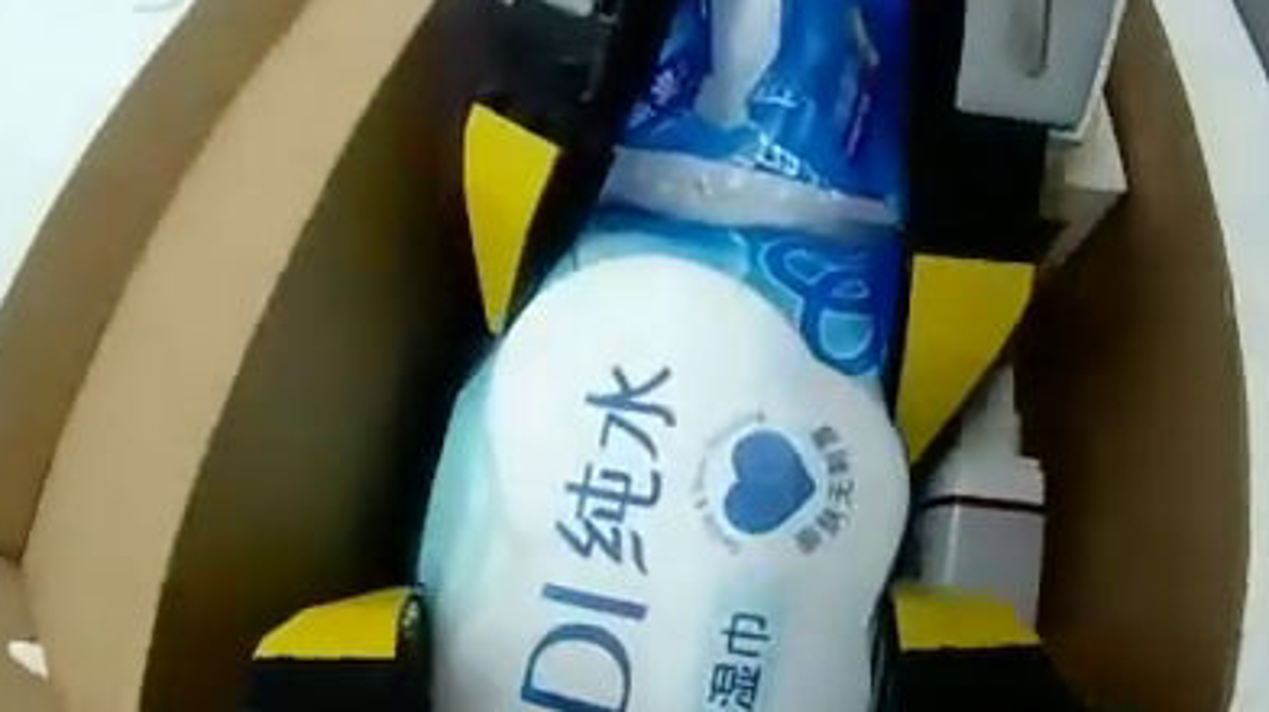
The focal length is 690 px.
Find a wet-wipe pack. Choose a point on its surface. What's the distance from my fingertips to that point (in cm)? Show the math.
Where the fingertips would meet: pixel (616, 560), depth ≈ 12.4 cm
Wet-wipe pack: pixel (668, 519), depth ≈ 10.2 cm
Ahead = object depth - fingertip depth = 10.2 - 12.4 = -2.2 cm
Right of the fingertips ≈ 0.8 cm
Down from the fingertips ≈ -1.6 cm
Total distance = √(ahead² + right² + down²) = √((-2.2)² + 0.8² + (-1.6)²) = 2.8 cm
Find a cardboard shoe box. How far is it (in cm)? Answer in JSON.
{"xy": [234, 341], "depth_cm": 9.7}
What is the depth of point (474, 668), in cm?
9.7
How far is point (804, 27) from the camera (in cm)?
14.0
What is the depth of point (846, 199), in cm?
13.7
